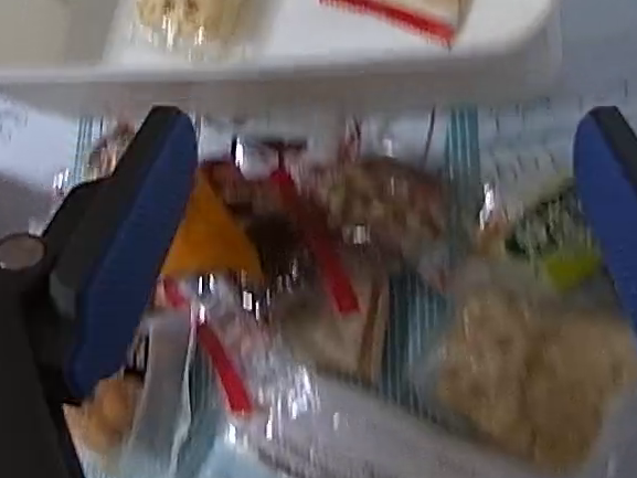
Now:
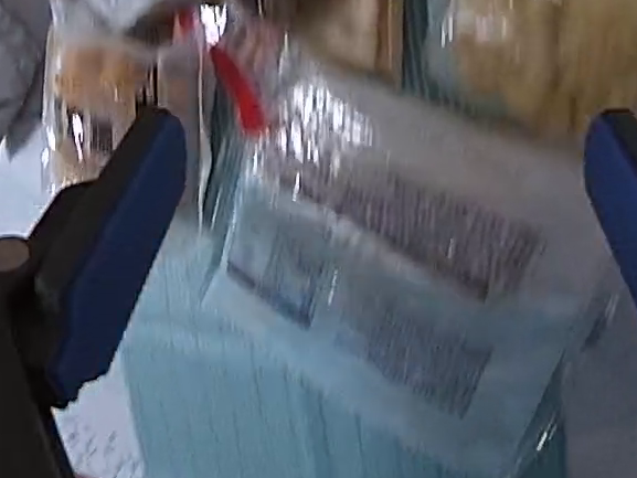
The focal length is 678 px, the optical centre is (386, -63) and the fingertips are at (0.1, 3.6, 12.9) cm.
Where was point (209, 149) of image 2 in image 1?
[187, 409]
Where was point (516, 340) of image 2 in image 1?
out of view
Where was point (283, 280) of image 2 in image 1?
out of view
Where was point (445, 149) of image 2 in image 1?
[418, 451]
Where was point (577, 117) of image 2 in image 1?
[536, 443]
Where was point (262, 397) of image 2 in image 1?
out of view
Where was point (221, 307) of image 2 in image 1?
out of view
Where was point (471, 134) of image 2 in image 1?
[443, 440]
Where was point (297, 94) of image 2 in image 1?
[283, 386]
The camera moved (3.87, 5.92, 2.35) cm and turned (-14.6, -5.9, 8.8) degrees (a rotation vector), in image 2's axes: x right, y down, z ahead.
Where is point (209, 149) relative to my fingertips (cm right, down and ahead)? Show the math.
In image 1: (187, 409)
Lens distortion: too large to triangulate
Depth by eye ≈ 25.2 cm
Right of the camera ≈ -7.0 cm
Down from the camera ≈ 8.4 cm
From the fingertips = (right, down, depth) − fingertips = (-7.0, 8.4, 25.2) − (0.1, 3.6, 12.9) = (-7.1, 4.8, 12.3) cm
Between the fingers? no
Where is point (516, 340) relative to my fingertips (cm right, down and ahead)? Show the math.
In image 1: out of view, so can't triangulate
Depth by eye ≈ 18.3 cm
Right of the camera ≈ 4.1 cm
Down from the camera ≈ 12.6 cm
From the fingertips = (right, down, depth) − fingertips = (4.1, 12.6, 18.3) − (0.1, 3.6, 12.9) = (4.0, 9.0, 5.4) cm
Between the fingers? no
